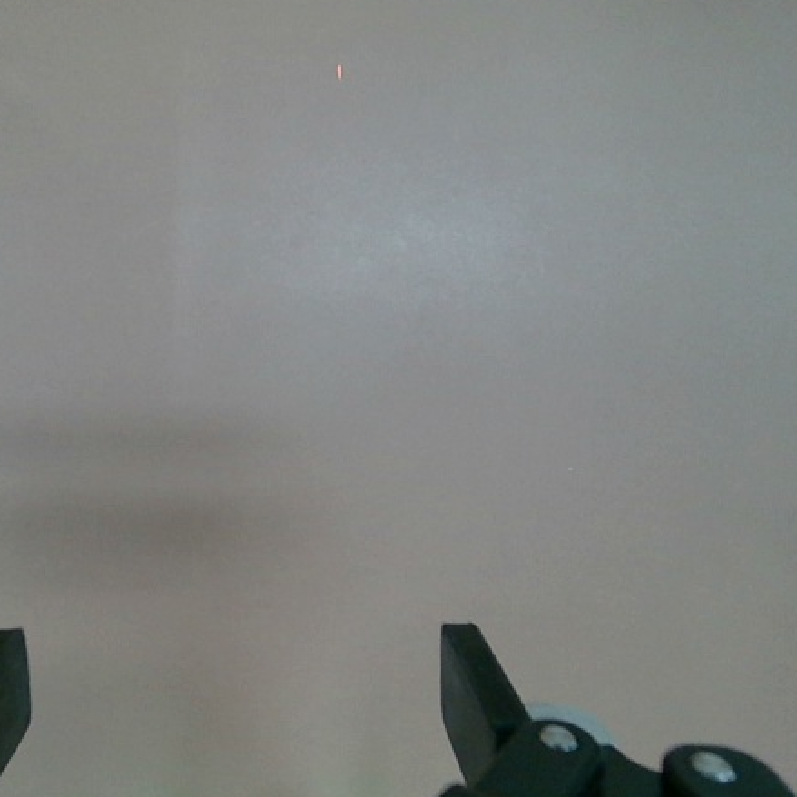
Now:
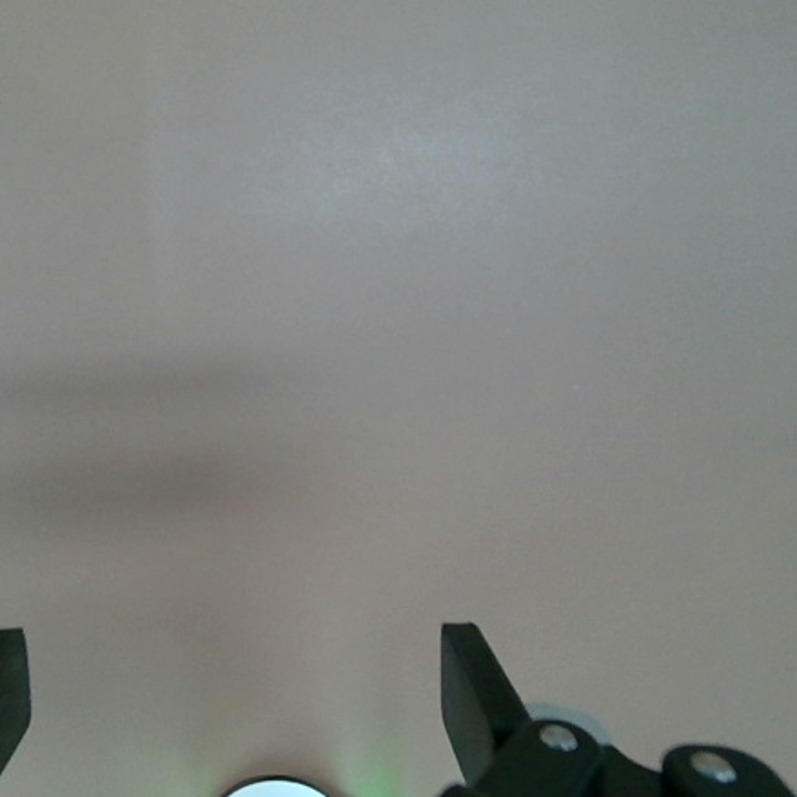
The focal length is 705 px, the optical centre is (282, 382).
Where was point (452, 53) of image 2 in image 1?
[466, 150]
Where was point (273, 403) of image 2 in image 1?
[278, 465]
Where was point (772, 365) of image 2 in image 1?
[756, 458]
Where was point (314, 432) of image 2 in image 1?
[317, 496]
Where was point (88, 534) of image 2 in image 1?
[89, 582]
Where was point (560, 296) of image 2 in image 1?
[557, 380]
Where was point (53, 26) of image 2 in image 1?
[99, 102]
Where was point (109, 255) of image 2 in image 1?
[133, 314]
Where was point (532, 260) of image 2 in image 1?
[532, 344]
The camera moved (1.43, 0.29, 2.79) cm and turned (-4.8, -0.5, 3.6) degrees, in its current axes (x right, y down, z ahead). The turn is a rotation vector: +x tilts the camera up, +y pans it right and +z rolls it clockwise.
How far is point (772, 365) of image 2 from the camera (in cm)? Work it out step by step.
Match in image 1: (756, 458)
Lens distortion: small
With the camera's turn undone = (756, 458) rotated by (4.8, 0.5, -3.6) degrees = (765, 369)
Shift in x = 765 - 772 = -7 px, too small to triangulate
Estimated depth ~ 61.7 cm
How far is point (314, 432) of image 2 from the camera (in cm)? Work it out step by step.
Match in image 1: (317, 496)
Lens distortion: small
With the camera's turn undone = (317, 496) rotated by (4.8, 0.5, -3.6) degrees = (328, 434)
Shift in x = 328 - 314 = 14 px
Pixels from centre = 328 - 282 = 46 px
Depth = (focal length * move right - pixels from centre * move ahead) / shift = (705 * 1.43 - 46 * 2.79) / 14 = (1008.15 - 128.34) / 14 = 879.81 / 14 = 62.8 cm
